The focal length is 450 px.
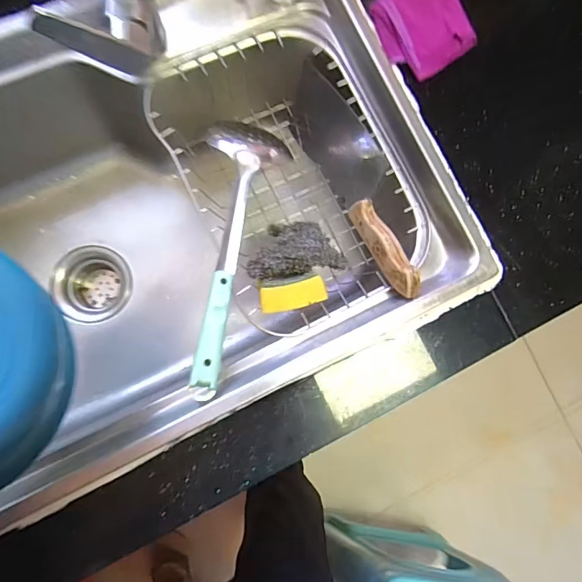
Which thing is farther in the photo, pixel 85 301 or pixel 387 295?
pixel 85 301

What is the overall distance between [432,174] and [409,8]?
0.601ft

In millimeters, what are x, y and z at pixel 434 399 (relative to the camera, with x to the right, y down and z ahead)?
(402, 303, 1249)

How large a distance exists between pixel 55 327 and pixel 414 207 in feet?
1.23

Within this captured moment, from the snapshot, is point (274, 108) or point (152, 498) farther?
point (274, 108)

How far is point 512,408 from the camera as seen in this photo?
1.26 metres

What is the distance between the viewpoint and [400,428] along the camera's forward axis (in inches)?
49.94

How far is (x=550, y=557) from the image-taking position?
1.27 m

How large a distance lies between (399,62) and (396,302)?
10.54 inches

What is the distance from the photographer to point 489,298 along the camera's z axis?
473 mm

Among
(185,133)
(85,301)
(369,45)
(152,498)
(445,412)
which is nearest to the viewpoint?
(152,498)

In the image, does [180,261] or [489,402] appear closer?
[180,261]

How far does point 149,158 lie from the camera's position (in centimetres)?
65.8

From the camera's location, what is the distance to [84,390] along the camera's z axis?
701 millimetres

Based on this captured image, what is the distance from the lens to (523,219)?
19.31 inches

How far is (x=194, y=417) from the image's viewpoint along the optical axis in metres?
0.42

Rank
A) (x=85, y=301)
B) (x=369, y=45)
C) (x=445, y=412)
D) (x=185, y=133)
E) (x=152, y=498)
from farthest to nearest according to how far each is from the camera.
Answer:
(x=445, y=412) > (x=85, y=301) > (x=185, y=133) > (x=369, y=45) > (x=152, y=498)

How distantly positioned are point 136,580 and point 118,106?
1.00 m

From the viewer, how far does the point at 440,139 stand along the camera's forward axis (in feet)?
1.61

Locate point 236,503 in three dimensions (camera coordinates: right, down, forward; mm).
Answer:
(-138, 538, 1128)

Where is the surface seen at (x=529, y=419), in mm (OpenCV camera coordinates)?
(676, 364, 1264)

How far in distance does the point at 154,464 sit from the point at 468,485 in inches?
44.25

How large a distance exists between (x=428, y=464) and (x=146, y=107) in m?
1.18
